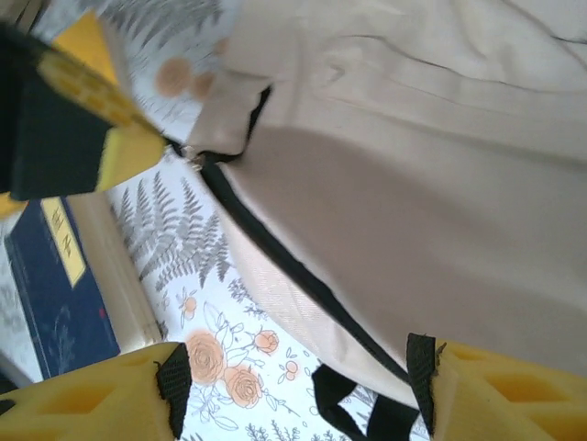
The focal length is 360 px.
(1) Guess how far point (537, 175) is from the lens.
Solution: About 7.9 in.
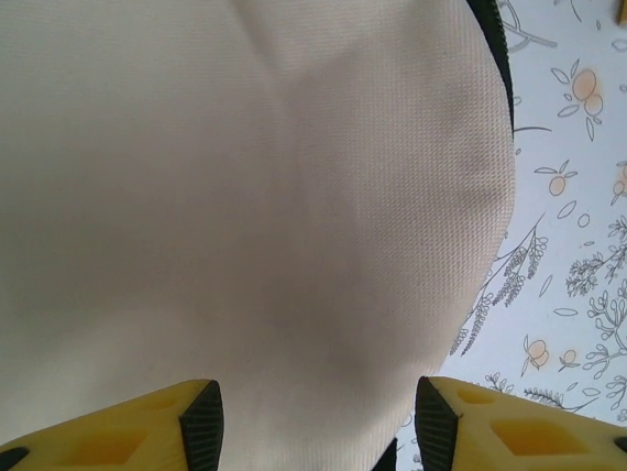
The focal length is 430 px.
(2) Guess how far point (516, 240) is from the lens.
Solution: About 7.1 in.
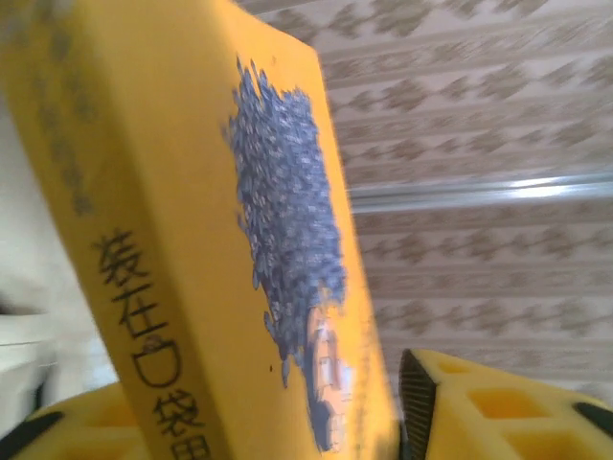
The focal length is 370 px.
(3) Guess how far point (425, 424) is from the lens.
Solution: About 3.0 in.
